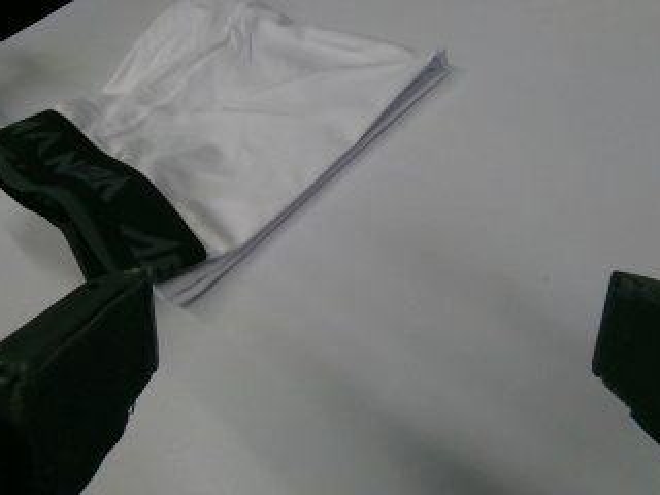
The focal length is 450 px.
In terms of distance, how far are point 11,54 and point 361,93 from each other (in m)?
0.42

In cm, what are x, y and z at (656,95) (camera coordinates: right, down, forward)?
(15.6, -7.2, 21.3)

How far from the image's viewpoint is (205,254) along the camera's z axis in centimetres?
20.5

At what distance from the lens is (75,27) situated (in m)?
0.47

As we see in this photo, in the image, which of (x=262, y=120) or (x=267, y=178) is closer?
(x=267, y=178)

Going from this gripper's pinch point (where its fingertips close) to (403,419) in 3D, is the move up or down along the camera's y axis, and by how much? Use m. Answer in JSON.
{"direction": "down", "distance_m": 0.051}

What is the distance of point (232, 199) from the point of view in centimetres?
23.7

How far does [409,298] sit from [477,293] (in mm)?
26

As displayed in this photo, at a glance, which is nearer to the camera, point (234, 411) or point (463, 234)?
point (234, 411)

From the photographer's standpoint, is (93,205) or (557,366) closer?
(557,366)

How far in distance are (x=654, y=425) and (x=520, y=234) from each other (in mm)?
113

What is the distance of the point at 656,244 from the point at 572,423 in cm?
7.8

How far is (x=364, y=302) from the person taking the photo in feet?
0.59

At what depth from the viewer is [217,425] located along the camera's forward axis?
0.16 m

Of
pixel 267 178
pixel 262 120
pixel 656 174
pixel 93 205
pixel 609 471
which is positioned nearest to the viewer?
pixel 609 471

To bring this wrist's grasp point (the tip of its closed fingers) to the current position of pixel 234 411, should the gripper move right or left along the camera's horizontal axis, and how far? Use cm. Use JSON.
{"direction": "left", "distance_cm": 4.4}

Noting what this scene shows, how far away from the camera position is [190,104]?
0.30 metres

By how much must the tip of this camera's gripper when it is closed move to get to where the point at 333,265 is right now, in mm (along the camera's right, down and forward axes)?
(-7, 1, 83)

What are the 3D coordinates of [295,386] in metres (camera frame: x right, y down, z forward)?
(-0.013, 0.051, 0.165)

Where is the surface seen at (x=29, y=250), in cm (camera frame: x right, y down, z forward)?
(-17.2, 0.2, 25.5)

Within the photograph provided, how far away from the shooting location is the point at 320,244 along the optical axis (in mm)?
204

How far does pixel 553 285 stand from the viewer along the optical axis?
16.5cm

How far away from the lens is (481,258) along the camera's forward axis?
0.18 metres

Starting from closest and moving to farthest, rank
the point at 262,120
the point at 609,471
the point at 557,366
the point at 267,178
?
the point at 609,471 → the point at 557,366 → the point at 267,178 → the point at 262,120

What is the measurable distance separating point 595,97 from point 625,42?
53 mm

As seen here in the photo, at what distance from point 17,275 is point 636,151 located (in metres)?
0.31

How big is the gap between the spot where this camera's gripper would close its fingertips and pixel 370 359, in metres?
0.06
